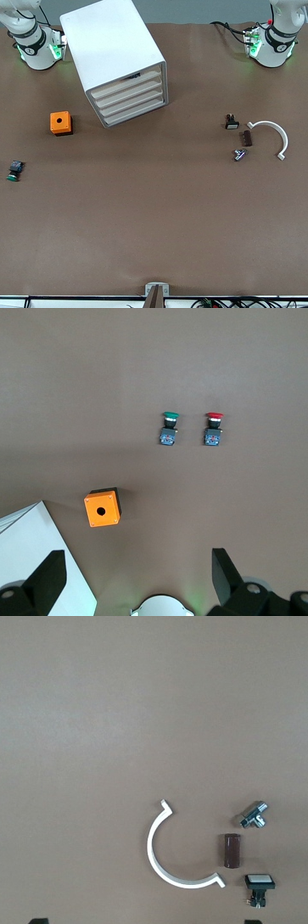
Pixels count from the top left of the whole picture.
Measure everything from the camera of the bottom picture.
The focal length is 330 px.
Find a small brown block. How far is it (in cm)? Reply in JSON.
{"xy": [232, 849], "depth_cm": 60.8}
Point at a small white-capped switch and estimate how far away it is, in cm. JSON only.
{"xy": [259, 885], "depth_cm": 61.0}
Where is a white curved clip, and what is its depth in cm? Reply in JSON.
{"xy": [155, 862], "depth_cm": 62.2}
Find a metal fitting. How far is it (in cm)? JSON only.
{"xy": [254, 815], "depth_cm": 60.0}
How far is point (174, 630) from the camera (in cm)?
56.9
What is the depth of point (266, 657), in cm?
57.3
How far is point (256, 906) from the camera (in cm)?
63.5
